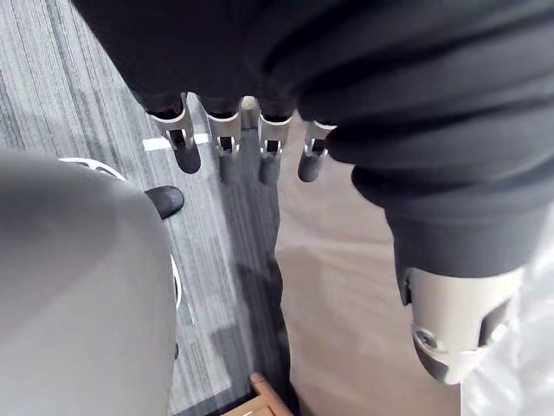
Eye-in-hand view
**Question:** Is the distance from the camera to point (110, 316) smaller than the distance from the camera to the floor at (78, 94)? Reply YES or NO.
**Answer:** YES

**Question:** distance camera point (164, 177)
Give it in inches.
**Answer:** Depth: 22.9 in.

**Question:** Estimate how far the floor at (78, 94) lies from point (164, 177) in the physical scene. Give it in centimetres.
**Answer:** Around 21.7 cm.

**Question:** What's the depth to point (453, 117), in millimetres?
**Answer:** I'd say 48 mm.

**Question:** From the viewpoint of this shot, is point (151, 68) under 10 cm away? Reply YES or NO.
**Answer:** YES

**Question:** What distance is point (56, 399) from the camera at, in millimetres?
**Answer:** Around 94 mm.

